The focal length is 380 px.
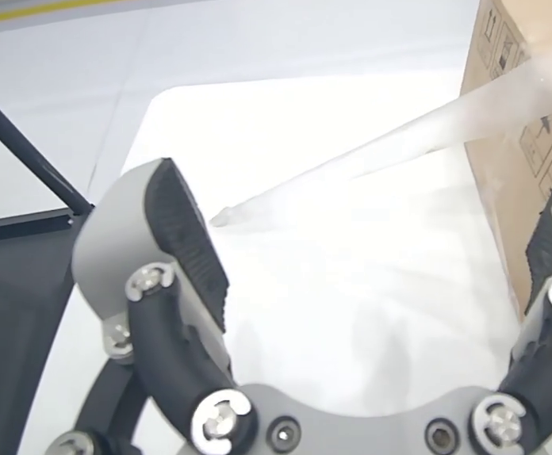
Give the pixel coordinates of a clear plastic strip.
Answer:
(398, 140)

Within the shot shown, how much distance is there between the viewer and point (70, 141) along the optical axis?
56.10 inches

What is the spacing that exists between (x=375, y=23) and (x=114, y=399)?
178.2cm

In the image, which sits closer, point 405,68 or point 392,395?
point 392,395

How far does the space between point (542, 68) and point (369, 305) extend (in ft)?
0.692

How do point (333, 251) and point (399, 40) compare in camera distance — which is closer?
point (333, 251)

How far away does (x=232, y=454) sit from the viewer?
64 mm

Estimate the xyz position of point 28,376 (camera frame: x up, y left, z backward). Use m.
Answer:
(-0.188, 0.313, -0.571)

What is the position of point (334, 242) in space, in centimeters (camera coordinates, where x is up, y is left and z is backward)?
(-1.4, -5.2, -34.1)

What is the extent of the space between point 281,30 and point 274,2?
0.269 meters

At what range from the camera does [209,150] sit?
0.428m

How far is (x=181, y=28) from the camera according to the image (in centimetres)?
174.7

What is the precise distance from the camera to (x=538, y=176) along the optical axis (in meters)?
0.199

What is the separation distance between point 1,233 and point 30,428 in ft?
1.581

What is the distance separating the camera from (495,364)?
261mm

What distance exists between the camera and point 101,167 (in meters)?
1.321

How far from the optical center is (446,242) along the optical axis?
31.6 centimetres
